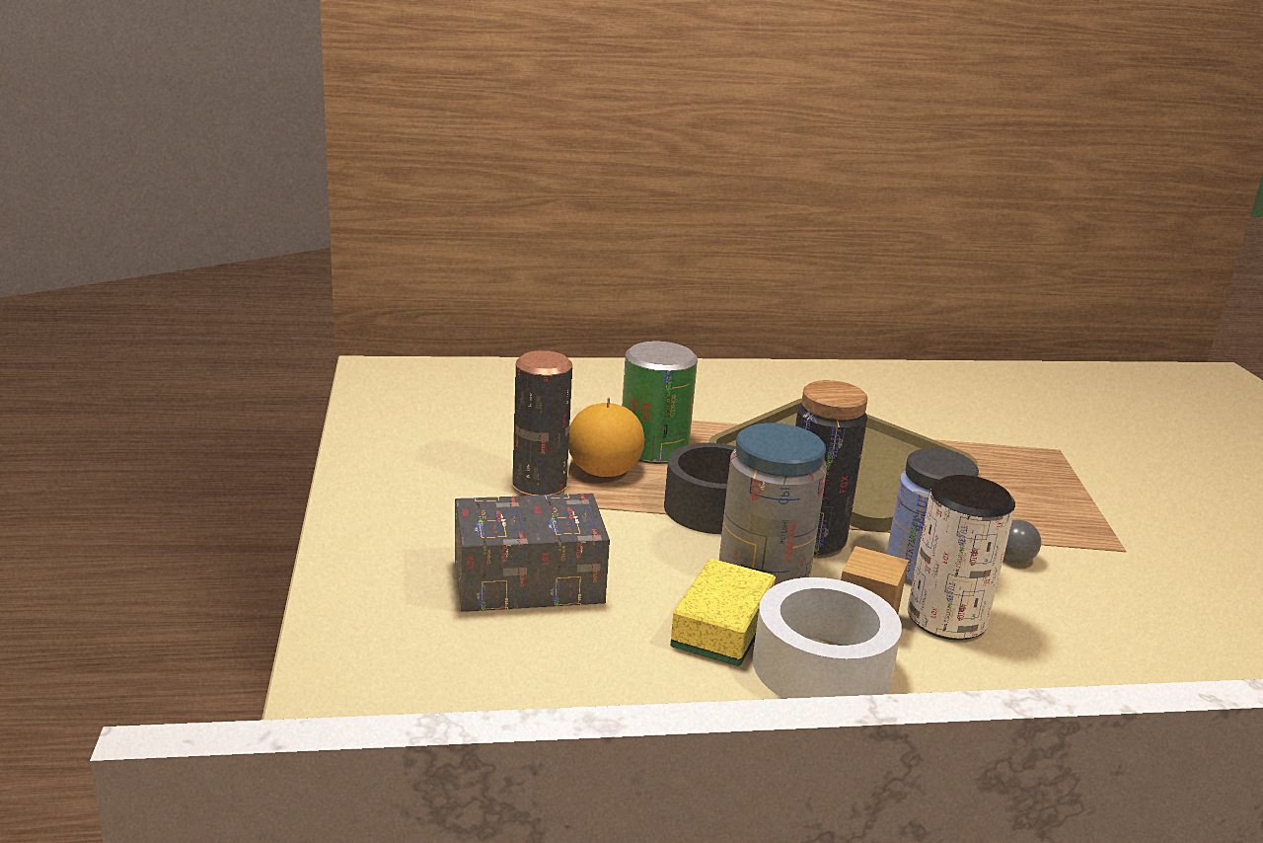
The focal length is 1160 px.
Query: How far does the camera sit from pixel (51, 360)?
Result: 132.2 inches
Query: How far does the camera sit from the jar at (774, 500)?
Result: 37.6 inches
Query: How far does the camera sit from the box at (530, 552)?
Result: 36.6 inches
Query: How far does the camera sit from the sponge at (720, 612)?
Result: 35.6 inches
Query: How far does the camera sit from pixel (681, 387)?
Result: 46.0 inches
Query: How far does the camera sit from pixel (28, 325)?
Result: 141.4 inches
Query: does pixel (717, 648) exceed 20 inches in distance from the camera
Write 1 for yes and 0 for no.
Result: 1
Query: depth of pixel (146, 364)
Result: 132.9 inches
